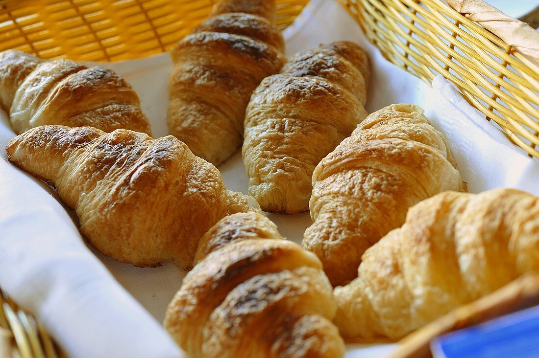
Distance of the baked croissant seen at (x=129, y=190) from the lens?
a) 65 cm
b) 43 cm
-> b
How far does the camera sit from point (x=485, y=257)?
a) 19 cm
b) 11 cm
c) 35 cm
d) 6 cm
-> c
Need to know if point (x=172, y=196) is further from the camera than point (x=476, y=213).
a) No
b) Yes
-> b
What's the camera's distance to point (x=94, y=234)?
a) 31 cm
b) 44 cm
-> b
